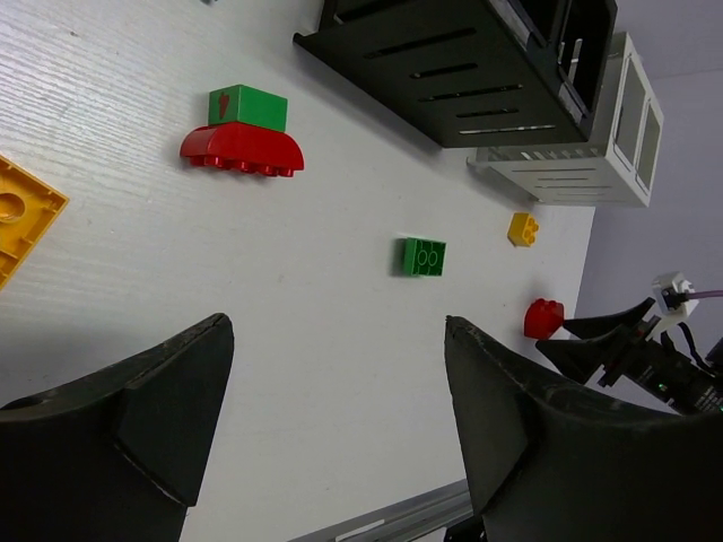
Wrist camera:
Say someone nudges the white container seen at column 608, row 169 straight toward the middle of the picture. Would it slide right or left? left
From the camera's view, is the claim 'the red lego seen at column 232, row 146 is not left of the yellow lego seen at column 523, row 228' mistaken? yes
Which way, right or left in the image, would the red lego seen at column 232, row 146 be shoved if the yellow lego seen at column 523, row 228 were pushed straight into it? left
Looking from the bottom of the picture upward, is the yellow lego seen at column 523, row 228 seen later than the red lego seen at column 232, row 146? no
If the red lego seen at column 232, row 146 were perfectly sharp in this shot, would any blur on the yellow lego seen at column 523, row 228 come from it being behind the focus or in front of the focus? behind the focus
